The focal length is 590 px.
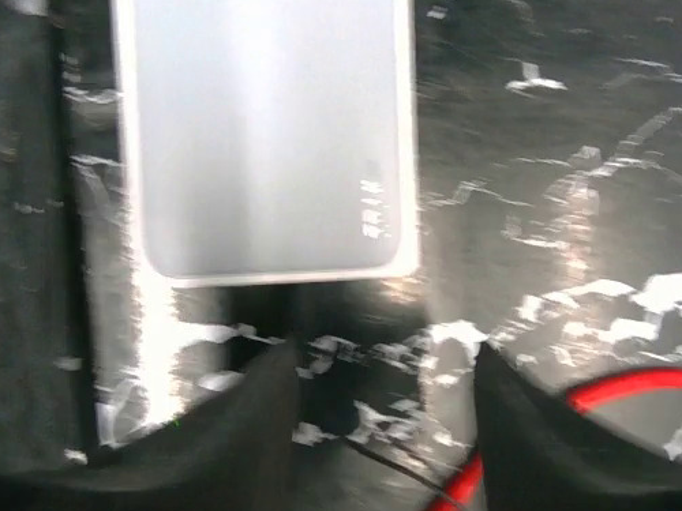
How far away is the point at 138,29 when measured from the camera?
0.463 ft

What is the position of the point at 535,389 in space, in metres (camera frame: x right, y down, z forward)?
(0.036, 0.024, 0.105)

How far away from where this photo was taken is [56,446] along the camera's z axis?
0.546ft

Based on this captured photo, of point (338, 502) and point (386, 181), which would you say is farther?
point (338, 502)

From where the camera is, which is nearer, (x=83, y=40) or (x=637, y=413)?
(x=83, y=40)

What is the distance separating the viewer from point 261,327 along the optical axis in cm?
17.1

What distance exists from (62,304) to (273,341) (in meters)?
0.06

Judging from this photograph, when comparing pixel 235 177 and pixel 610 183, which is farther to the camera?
pixel 610 183

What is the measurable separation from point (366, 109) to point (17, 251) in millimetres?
100

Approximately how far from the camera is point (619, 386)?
0.18 meters

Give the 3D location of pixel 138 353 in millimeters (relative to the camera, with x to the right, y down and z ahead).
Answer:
(-55, 27, 167)

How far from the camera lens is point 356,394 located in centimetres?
17.4

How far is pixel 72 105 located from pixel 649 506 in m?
0.16

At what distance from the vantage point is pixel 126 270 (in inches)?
6.56

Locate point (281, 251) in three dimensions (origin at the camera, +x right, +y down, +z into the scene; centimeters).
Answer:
(-1.4, -0.1, 14.8)

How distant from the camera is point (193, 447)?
0.08 metres

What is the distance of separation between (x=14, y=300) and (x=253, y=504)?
4.12 inches

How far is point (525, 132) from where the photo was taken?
0.18 meters

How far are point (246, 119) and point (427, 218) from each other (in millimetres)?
61

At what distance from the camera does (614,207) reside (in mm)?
181

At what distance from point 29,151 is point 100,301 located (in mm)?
44
